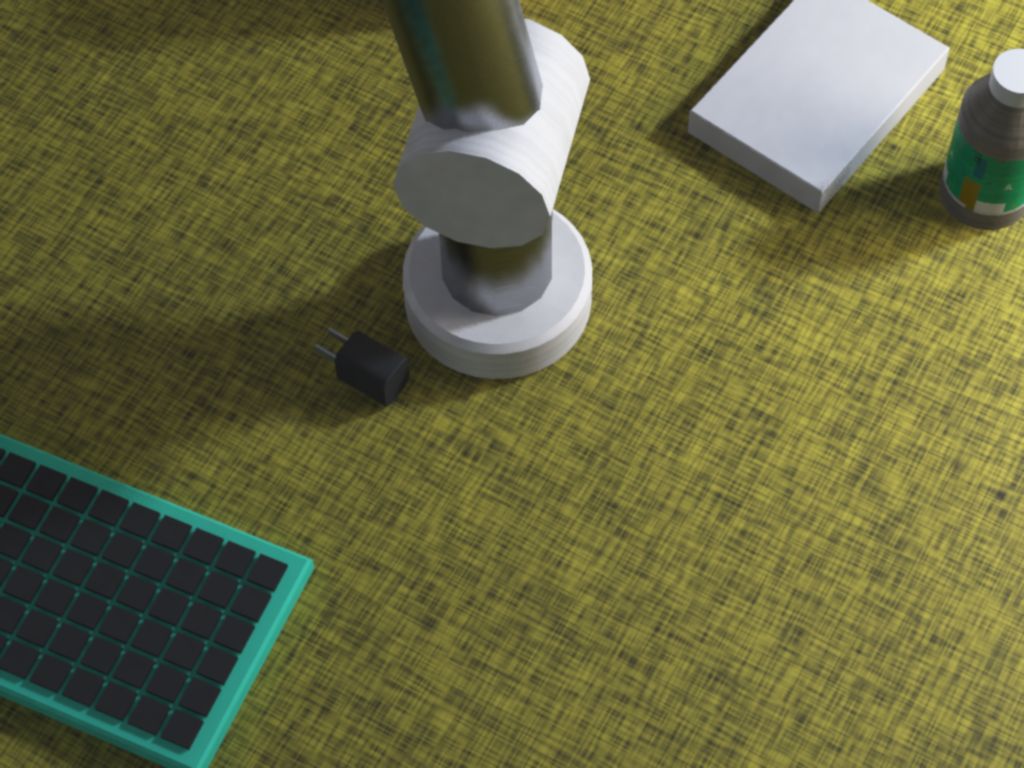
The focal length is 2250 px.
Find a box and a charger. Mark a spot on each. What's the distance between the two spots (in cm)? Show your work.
Box: pixel (817, 94), depth ≈ 132.0 cm
Charger: pixel (369, 366), depth ≈ 122.5 cm
Difference in the image plane ≈ 30.3 cm
Depth difference = 132.0 - 122.5 = 9.5 cm
Straight-line distance = sqrt(difference in the image plane^2 + depth difference^2) = sqrt(30.3^2 + 9.5^2) = 31.8 cm
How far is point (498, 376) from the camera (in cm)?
124.5
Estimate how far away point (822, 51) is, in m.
1.336
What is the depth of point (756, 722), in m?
1.149
